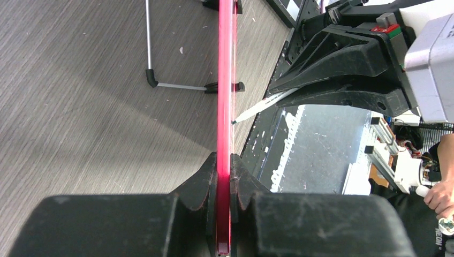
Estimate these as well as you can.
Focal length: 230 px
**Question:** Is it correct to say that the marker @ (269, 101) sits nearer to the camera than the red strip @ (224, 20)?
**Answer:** no

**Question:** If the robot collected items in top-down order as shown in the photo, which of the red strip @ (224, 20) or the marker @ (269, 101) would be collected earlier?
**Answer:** the red strip

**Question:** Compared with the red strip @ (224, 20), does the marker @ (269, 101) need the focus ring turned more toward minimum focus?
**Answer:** no

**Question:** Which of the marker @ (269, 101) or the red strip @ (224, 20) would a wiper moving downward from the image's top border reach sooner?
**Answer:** the red strip

